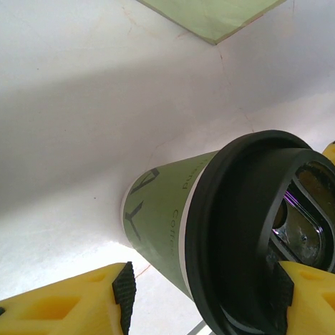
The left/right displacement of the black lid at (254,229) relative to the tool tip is 1.6 centimetres to the right.
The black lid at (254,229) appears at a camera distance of 8.9 centimetres.
